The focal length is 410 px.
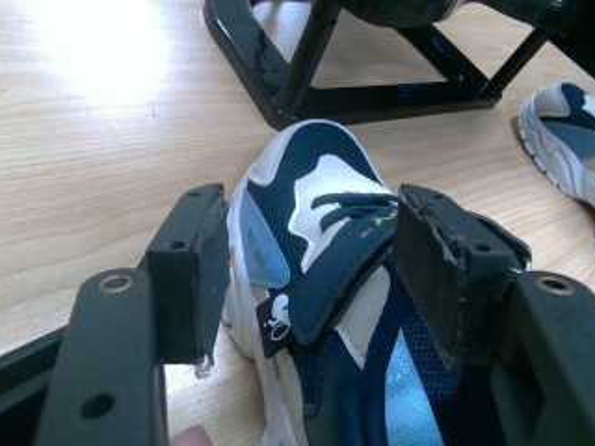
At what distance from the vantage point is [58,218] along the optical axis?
18.3 centimetres

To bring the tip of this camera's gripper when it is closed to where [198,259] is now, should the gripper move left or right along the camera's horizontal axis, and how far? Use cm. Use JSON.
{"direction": "left", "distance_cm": 2.1}

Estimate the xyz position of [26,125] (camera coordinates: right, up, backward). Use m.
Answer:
(-0.142, 0.051, -0.206)

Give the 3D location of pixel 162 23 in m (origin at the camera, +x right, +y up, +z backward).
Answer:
(-0.101, 0.150, -0.299)

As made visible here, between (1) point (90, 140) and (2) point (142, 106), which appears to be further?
(2) point (142, 106)

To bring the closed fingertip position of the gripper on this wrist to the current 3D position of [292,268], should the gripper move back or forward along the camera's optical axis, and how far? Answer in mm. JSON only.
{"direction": "forward", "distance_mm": 49}

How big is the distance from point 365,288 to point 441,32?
423 millimetres

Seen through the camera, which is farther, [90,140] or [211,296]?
[90,140]

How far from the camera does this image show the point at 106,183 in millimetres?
203

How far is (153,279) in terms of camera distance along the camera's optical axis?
7.8 cm

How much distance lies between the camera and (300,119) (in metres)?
0.27

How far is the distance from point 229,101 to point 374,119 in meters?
0.11

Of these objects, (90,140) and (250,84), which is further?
(250,84)

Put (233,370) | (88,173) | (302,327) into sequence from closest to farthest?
(302,327) → (233,370) → (88,173)

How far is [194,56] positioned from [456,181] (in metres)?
0.22

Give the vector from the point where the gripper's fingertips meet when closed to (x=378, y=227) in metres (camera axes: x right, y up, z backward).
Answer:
(0.023, -0.006, -0.018)

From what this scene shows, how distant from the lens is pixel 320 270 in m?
0.13

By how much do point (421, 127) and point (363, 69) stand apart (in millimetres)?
76

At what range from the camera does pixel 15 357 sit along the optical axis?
6.5 cm

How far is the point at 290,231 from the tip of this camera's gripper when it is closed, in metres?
0.06

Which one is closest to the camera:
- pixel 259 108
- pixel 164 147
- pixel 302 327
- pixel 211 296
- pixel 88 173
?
pixel 211 296

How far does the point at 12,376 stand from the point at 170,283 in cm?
2.9

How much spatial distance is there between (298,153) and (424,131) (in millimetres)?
181

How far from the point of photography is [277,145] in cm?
19.9

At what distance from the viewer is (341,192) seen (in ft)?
0.58

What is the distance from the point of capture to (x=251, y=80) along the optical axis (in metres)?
0.28

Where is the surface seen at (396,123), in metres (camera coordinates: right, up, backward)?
(0.080, 0.081, -0.329)
